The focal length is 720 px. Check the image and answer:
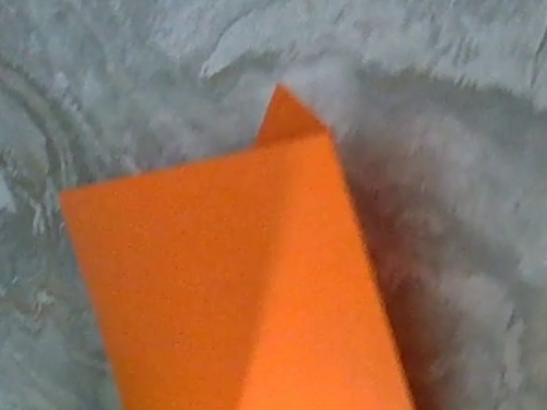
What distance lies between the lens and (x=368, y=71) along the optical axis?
10.9 centimetres

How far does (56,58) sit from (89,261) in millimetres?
51

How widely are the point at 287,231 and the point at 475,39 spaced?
4.2cm

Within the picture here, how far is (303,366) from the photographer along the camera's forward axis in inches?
4.81

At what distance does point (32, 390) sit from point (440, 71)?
179mm

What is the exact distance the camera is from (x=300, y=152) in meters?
0.106

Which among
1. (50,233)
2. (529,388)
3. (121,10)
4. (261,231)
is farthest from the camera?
(50,233)

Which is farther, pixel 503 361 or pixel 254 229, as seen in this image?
pixel 254 229

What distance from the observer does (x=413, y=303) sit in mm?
110

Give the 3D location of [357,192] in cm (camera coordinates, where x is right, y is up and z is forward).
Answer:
(1.4, 0.2, 11.5)

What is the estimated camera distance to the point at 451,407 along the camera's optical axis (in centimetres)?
10.7

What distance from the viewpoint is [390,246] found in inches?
4.39

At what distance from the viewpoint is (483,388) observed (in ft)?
0.336

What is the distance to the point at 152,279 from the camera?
151 mm

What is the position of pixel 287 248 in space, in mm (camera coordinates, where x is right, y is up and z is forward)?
(2, -7, 118)

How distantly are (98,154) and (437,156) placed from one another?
9.6 cm

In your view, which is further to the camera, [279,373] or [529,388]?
[279,373]
